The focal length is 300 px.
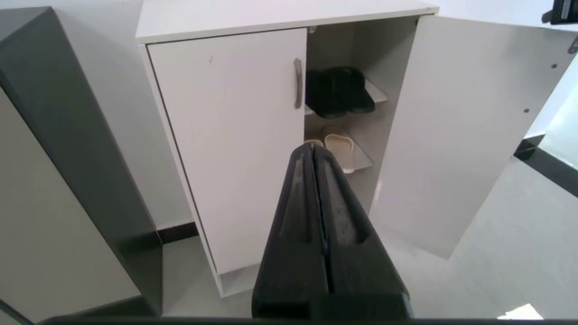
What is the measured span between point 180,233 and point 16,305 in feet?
1.38

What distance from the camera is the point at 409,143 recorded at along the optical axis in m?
0.67

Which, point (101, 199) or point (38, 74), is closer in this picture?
point (38, 74)

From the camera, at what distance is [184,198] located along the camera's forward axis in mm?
886

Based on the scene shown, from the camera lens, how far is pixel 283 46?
451 mm

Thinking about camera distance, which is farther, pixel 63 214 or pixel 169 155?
pixel 169 155

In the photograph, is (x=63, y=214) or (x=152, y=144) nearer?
(x=63, y=214)

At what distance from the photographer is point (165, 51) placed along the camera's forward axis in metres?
0.40

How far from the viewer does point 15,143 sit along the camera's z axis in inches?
16.49

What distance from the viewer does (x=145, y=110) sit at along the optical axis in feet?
2.30

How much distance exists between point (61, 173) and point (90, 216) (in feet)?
0.34

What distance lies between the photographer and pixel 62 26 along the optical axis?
1.833 ft

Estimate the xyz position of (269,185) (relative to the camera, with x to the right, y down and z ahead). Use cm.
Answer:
(-4.1, 3.9, 61.5)

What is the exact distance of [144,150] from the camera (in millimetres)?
759

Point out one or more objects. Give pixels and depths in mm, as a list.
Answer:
- black slippers (339, 91): 634 mm

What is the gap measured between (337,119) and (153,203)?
0.60 metres

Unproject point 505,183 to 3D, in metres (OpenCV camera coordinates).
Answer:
(0.859, 0.067, 1.159)

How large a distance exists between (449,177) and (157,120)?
710 mm
